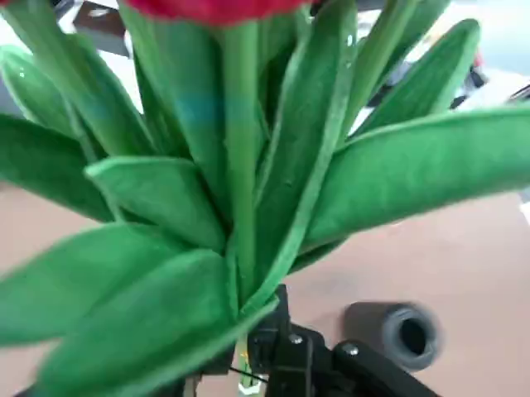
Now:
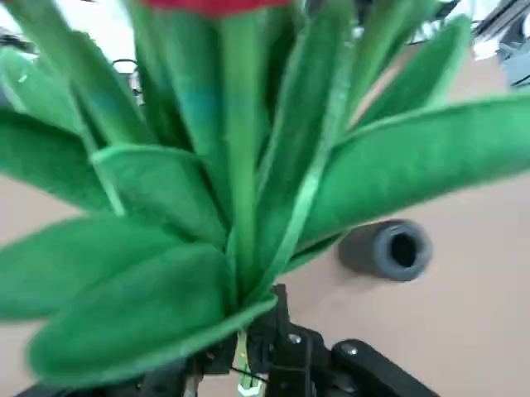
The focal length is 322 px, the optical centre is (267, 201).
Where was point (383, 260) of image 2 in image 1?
[393, 345]
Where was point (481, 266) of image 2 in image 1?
[492, 356]
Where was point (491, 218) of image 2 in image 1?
[501, 305]
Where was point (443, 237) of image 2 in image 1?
[451, 320]
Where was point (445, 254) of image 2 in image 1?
[454, 339]
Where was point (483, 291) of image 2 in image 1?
[495, 385]
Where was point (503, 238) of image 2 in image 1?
[515, 327]
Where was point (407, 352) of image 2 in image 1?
out of view
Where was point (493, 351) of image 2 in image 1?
out of view
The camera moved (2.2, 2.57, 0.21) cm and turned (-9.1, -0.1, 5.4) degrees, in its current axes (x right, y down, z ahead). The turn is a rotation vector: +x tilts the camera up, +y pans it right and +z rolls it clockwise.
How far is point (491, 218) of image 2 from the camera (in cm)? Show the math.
Same point in image 1: (501, 305)
Lens distortion: small
With the camera's turn undone = (501, 305) rotated by (9.1, 0.1, -5.4) degrees = (500, 230)
Shift in y = 230 − 218 = 12 px
Pixels from centre = 230 − 201 = 29 px
Depth = (focal length × move down − pixels from centre × move ahead) ÷ shift = (322 × 2.57 − 29 × 0.21) ÷ 12 = (827.54 − 6.09) ÷ 12 = 821.45 ÷ 12 = 68.5 cm
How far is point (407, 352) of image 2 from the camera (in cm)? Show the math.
Same point in image 1: out of view, so can't triangulate
Estimated depth ≈ 63.5 cm
